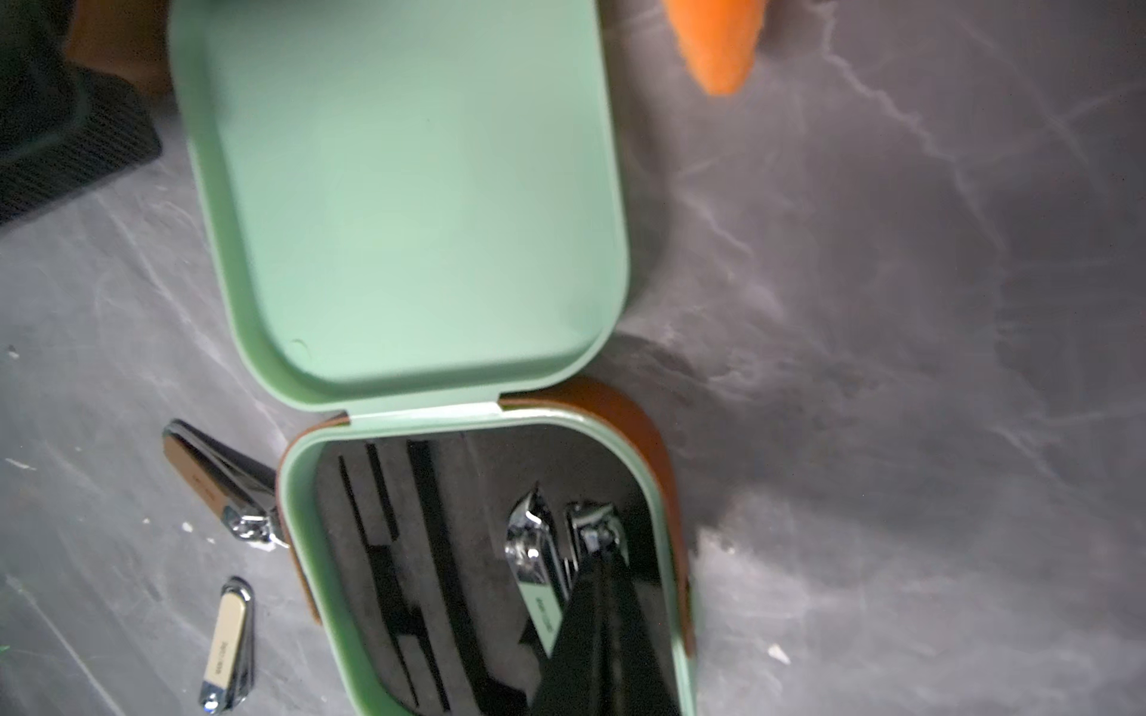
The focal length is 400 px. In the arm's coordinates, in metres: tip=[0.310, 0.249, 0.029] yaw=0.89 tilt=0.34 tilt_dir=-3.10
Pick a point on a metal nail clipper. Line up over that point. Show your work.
Metal nail clipper: pixel (591, 526)
Spot straight below the gripper: (589, 564)
Gap right in the picture ≈ 0.001 m
Gap up in the picture ≈ 0.008 m
Picture right, in the arm's axes = (cos(yaw), sin(yaw)) = (cos(0.89), sin(0.89)) = (0.629, 0.777)
Picture up, in the arm's axes = (-sin(yaw), cos(yaw)) = (-0.777, 0.629)
Move = gap right × picture right + gap up × picture up = 0.001 × (0.629, 0.777) + 0.008 × (-0.777, 0.629) = (-0.006, 0.006) m
Goal = tip + move = (0.310, 0.249) + (-0.006, 0.006) = (0.304, 0.255) m
Length of the move = √((-0.006)² + 0.006²) = 0.008 m
Lined up already (within 0.02 m)? 0.008 < 0.02, so yes
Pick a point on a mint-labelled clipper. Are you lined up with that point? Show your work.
Mint-labelled clipper: pixel (534, 557)
Spot straight below the gripper: (589, 564)
Gap right in the picture ≈ -0.014 m
Gap up in the picture ≈ -0.001 m
Picture right, in the arm's axes = (cos(yaw), sin(yaw)) = (cos(0.89), sin(0.89)) = (0.629, 0.777)
Picture up, in the arm's axes = (-sin(yaw), cos(yaw)) = (-0.777, 0.629)
Move = gap right × picture right + gap up × picture up = -0.014 × (0.629, 0.777) + (-0.001) × (-0.777, 0.629) = (-0.008, -0.012) m
Goal = tip + move = (0.310, 0.249) + (-0.008, -0.012) = (0.302, 0.237) m
Length of the move = √((-0.008)² + (-0.012)²) = 0.014 m
Lined up (within 0.02 m)? 0.014 < 0.02, so yes
